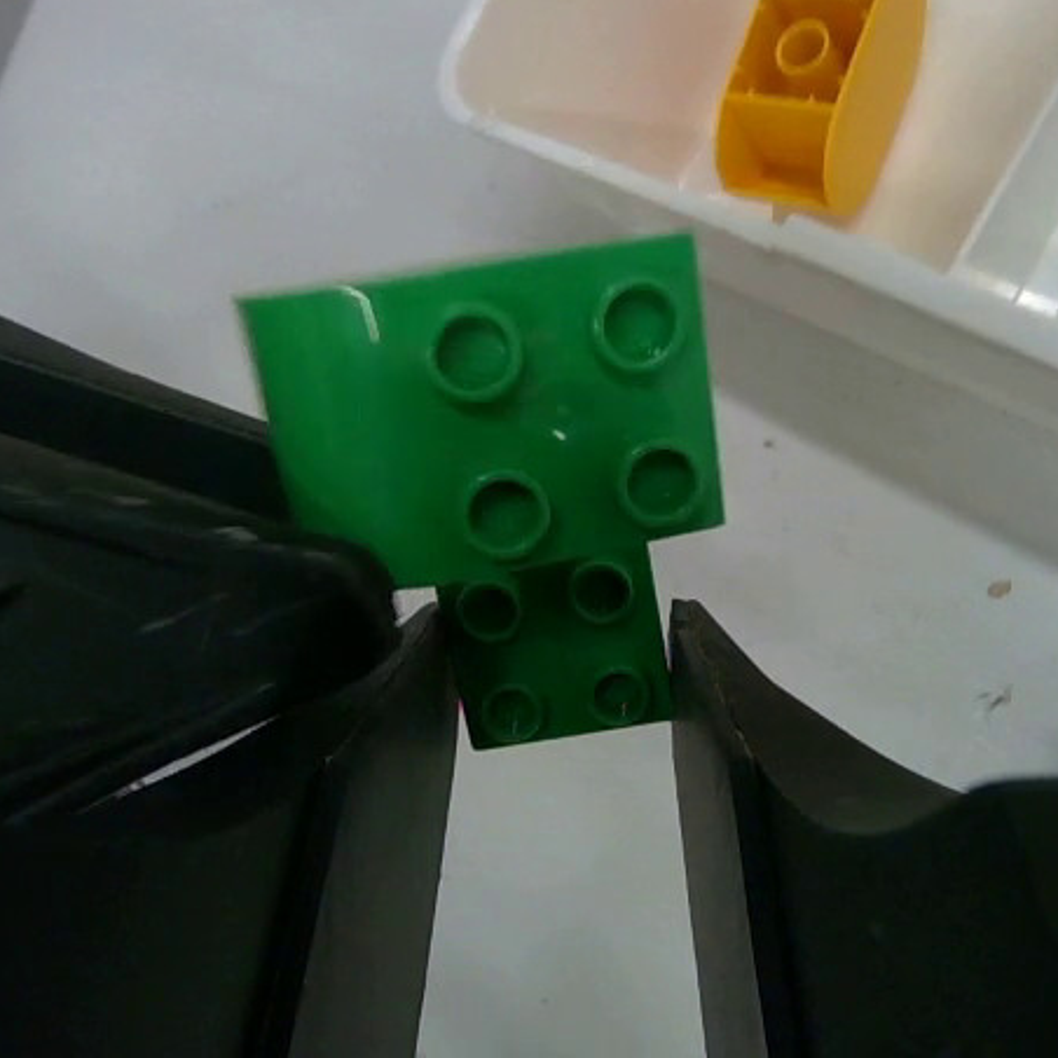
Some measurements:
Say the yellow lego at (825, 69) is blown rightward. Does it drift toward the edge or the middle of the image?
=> the edge
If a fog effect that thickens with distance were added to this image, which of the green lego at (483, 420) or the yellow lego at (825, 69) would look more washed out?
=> the yellow lego
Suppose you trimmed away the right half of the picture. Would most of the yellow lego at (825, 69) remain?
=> no
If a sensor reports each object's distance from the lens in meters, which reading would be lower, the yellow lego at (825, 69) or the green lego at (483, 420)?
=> the green lego
